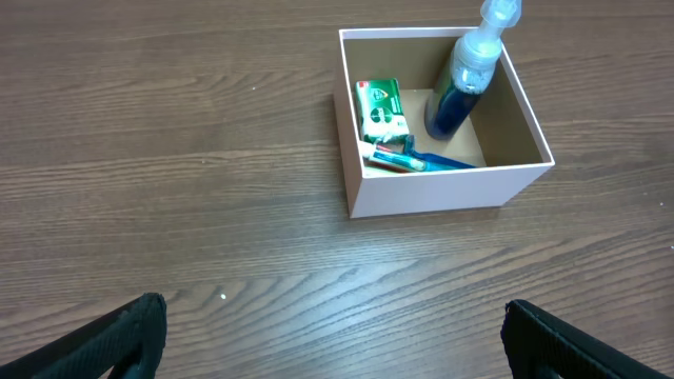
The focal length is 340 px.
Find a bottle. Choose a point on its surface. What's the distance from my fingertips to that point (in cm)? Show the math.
Where the fingertips would meet: pixel (335, 311), depth: about 9.5 cm
Bottle: pixel (467, 75), depth: about 35.8 cm
Forward = object depth - fingertip depth = 35.8 - 9.5 = 26.3 cm
Right of the fingertips: about 13.5 cm
Down from the fingertips: about -15.5 cm
Distance = sqrt(forward^2 + right^2 + down^2) = sqrt(26.3^2 + 13.5^2 + (-15.5)^2) = 33.4 cm
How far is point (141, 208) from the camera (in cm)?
37.6
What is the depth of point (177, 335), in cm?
32.5
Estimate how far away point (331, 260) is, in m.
0.366
